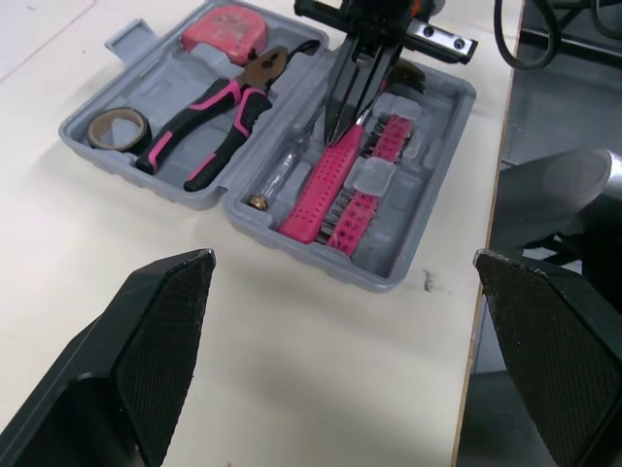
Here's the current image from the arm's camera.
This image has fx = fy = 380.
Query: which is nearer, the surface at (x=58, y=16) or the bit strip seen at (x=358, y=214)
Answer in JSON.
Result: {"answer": "bit strip seen at (x=358, y=214)"}
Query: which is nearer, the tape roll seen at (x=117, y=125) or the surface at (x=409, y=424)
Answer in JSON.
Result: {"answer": "surface at (x=409, y=424)"}
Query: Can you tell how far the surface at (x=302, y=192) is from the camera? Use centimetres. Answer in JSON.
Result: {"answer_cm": 25.1}
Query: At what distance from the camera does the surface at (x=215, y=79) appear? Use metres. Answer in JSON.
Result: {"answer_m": 0.299}
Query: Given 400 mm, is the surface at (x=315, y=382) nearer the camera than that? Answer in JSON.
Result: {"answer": true}
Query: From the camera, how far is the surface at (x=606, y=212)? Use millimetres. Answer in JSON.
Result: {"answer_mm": 349}
